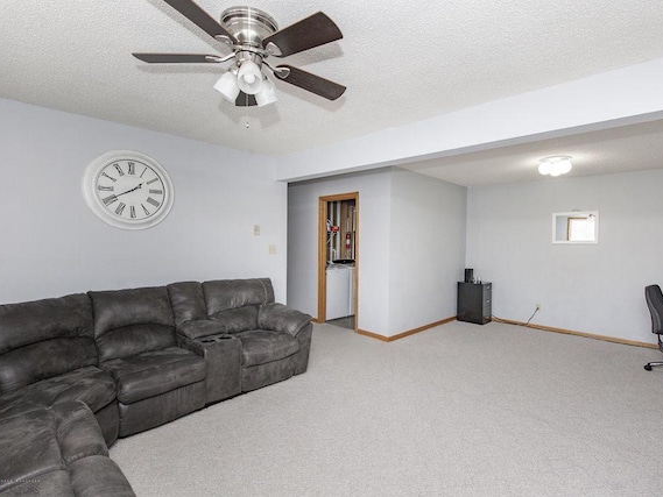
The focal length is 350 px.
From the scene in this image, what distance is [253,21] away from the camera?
1539mm

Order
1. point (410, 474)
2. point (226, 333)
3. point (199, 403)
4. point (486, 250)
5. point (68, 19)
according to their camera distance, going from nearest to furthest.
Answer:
point (68, 19) < point (410, 474) < point (199, 403) < point (226, 333) < point (486, 250)

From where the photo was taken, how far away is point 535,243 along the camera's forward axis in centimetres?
539

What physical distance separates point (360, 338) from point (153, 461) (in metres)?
2.99

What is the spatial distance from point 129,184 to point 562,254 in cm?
573

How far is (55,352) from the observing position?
2.51 meters

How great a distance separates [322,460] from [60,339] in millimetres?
2081

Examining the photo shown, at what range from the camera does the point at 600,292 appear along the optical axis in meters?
4.81

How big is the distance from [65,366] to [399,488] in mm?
2384

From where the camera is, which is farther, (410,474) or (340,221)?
(340,221)

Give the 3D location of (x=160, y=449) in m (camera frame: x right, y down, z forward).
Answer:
(-1.12, 1.32, 2.31)

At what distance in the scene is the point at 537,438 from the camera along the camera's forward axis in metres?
2.39

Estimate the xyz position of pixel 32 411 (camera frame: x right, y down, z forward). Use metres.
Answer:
(-1.59, 0.87, 1.90)

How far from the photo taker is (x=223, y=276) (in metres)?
4.10

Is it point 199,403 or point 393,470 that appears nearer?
point 393,470

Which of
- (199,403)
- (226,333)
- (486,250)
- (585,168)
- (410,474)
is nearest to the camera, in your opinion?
(410,474)

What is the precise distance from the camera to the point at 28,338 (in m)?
2.47

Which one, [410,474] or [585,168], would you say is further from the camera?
[585,168]

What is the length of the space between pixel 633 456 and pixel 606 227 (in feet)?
11.9

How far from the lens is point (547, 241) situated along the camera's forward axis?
17.3ft

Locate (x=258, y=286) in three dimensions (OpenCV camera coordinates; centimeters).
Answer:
(-82, 43, 393)

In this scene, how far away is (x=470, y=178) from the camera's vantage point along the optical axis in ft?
17.4

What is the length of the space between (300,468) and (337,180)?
398 cm
